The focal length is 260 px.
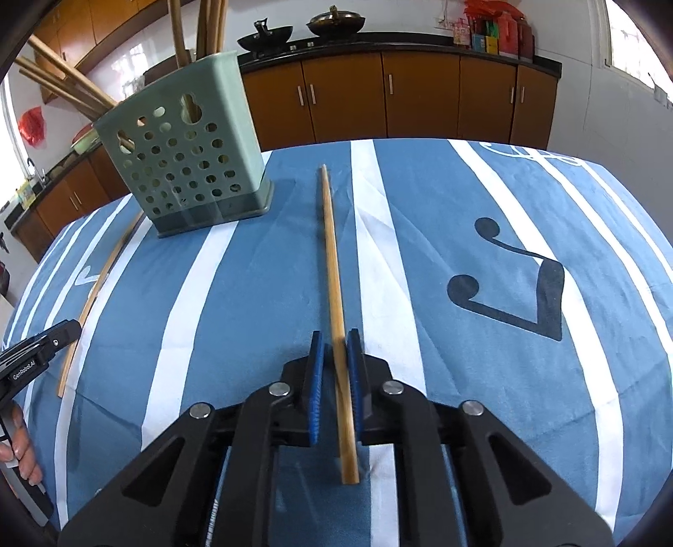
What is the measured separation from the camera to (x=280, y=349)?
0.445 ft

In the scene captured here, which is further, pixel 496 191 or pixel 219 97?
pixel 496 191

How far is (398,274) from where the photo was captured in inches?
6.28

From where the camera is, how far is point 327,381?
0.395 ft

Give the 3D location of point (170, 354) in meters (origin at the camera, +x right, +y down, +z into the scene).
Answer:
(-0.107, 0.053, 0.138)

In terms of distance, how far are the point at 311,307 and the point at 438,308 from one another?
2.90 inches

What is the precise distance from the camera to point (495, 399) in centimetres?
10.0

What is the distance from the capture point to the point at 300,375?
0.091 m

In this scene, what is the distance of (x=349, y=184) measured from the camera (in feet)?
0.773

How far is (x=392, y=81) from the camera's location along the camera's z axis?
99.7cm

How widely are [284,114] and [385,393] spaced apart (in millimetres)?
1361

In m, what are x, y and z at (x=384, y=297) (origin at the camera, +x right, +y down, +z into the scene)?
(0.028, 0.014, 0.149)

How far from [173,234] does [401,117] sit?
4.290ft

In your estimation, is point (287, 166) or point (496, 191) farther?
point (287, 166)

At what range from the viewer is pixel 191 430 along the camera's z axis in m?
0.055

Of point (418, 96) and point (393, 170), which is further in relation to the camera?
point (418, 96)

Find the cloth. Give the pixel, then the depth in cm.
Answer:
[129,309], 16.8 cm

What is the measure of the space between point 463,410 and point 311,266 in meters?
0.131
